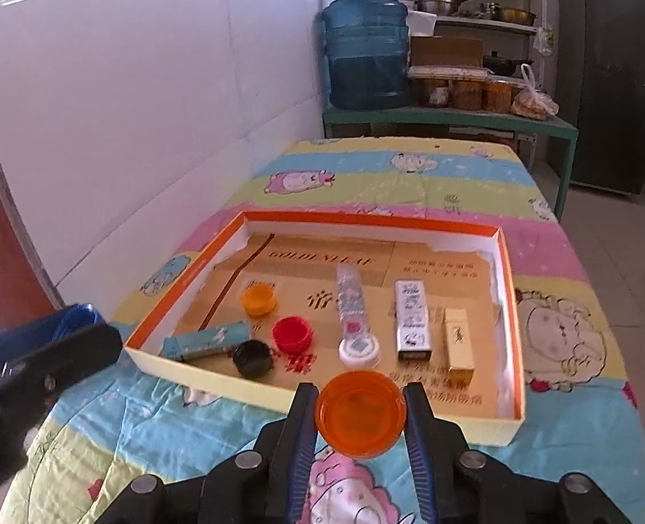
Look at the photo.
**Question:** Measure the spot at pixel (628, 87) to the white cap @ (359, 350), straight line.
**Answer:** Roughly 2.217 m.

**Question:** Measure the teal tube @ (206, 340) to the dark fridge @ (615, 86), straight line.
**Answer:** Roughly 2.244 m.

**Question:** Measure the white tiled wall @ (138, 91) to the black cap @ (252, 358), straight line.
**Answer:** Roughly 0.351 m.

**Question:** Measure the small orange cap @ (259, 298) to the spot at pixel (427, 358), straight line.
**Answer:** Roughly 0.154 m.

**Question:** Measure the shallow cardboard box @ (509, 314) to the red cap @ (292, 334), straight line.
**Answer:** Roughly 0.176 m.

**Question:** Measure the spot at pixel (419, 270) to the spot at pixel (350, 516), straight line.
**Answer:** Roughly 0.238 m.

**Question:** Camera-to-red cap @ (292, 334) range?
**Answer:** Roughly 0.281 m.

